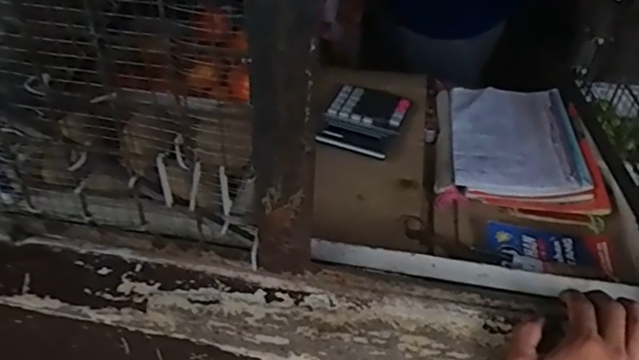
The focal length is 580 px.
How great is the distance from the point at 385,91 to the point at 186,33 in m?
0.50

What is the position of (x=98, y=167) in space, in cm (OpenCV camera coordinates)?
(-18.6, -1.1, 49.1)

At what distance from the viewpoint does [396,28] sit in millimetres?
1374

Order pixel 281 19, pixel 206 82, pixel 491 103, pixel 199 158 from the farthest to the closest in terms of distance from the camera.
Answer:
1. pixel 491 103
2. pixel 199 158
3. pixel 206 82
4. pixel 281 19

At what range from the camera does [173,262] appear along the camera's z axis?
551 millimetres

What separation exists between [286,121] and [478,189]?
0.38 m

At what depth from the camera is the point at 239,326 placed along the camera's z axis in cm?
51.1

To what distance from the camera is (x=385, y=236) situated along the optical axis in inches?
26.70

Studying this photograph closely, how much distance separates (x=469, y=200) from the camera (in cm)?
73.8

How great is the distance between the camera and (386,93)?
0.85 m

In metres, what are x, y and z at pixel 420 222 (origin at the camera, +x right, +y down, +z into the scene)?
(0.120, 0.051, 0.695)

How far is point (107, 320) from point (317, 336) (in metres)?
0.18

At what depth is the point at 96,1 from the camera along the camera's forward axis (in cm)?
37.9

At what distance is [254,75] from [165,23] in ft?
0.22

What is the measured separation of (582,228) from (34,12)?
1.994 feet

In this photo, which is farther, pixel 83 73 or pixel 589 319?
pixel 589 319

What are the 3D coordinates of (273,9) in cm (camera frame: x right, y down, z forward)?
(-2.8, -10.6, 36.3)

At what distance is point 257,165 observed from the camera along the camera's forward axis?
0.45m

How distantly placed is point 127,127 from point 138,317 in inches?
6.56

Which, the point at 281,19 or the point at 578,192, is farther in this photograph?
the point at 578,192

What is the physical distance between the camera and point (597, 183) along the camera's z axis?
719 mm

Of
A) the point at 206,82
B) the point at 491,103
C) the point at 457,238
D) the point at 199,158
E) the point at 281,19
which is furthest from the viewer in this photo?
the point at 491,103

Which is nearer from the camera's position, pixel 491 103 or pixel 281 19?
pixel 281 19
